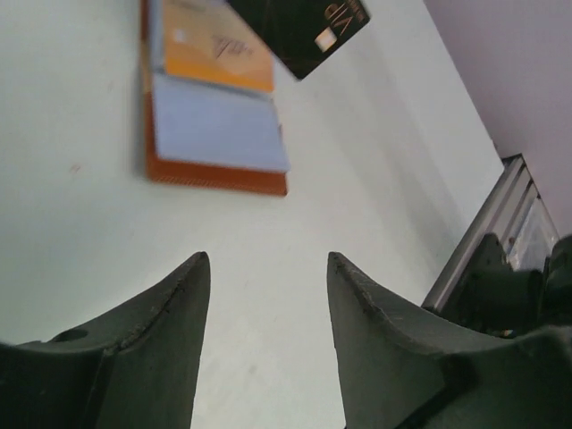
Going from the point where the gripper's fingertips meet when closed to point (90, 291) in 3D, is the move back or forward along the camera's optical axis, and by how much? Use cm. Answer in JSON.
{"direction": "forward", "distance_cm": 4.9}

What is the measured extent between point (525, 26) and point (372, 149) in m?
0.355

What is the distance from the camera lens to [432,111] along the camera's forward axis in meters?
0.479

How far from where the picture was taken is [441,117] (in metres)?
0.491

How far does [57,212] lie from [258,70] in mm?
169

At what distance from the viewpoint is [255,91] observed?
0.281 m

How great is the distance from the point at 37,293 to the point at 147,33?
178 millimetres

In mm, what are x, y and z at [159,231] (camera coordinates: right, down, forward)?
(-76, 10, 228)

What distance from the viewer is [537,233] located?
23.33 inches

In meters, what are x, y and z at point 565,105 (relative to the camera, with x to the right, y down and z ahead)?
(0.401, -0.156, 0.563)

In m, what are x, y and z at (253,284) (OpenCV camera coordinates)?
(-0.023, 0.048, 0.262)

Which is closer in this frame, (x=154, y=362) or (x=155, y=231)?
(x=154, y=362)

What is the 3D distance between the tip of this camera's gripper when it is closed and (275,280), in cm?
12.8

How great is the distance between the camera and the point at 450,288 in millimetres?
406

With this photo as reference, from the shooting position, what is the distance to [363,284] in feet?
0.354

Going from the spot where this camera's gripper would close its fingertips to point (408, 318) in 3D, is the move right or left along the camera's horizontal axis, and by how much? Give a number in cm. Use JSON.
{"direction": "right", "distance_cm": 3.4}

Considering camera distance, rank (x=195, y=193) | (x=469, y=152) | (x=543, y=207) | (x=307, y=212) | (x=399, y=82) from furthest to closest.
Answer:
(x=543, y=207)
(x=469, y=152)
(x=399, y=82)
(x=307, y=212)
(x=195, y=193)

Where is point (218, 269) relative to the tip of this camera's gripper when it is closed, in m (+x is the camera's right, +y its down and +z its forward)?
(-0.037, 0.017, 0.099)

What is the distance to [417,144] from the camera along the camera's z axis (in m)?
0.439

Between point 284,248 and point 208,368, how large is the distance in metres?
0.099

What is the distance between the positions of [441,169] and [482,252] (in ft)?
0.353

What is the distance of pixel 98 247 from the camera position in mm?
205

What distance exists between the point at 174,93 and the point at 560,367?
0.818ft

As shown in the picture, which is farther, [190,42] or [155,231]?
[190,42]

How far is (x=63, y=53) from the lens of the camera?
0.709 feet

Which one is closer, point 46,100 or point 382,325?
point 382,325

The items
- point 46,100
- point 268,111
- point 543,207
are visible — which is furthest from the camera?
point 543,207
